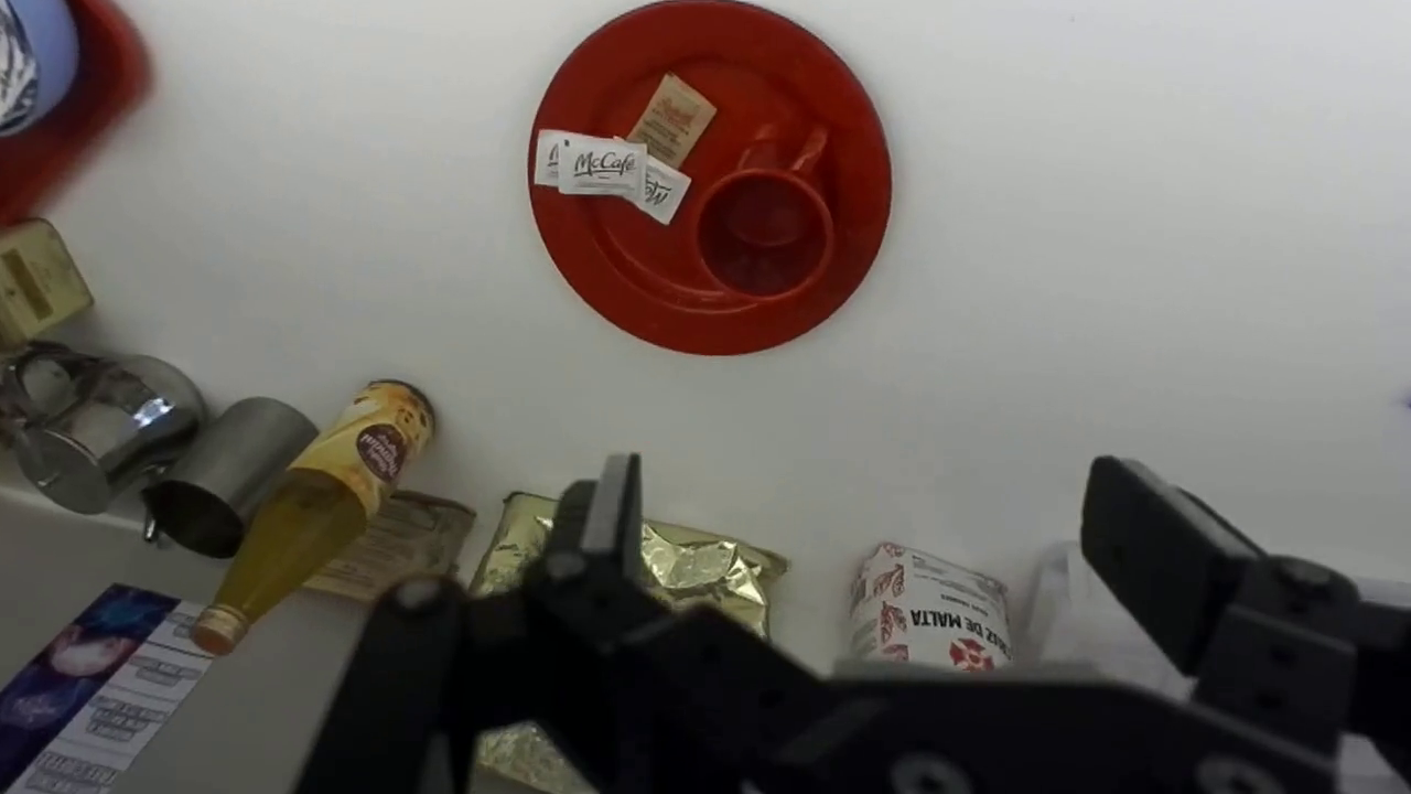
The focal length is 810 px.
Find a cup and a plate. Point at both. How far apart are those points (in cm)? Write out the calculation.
Cup: pixel (765, 236), depth ≈ 59.6 cm
Plate: pixel (711, 325), depth ≈ 64.1 cm
Difference in the image plane ≈ 7.3 cm
Depth difference = 64.1 - 59.6 = 4.5 cm
Distance = √(difference in the image plane² + depth difference²) = √(7.3² + 4.5²) = 8.6 cm
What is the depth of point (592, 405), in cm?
71.8
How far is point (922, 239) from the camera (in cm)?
58.4
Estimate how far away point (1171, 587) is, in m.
0.13
